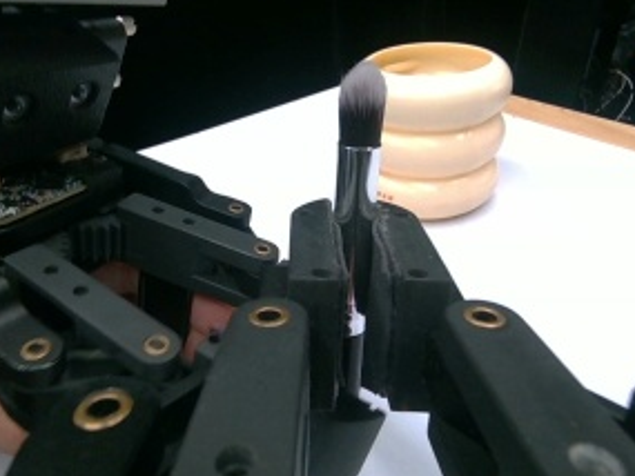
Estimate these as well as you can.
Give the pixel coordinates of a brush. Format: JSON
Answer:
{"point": [357, 174]}
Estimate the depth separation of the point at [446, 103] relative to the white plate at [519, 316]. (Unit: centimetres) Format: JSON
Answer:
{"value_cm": null}
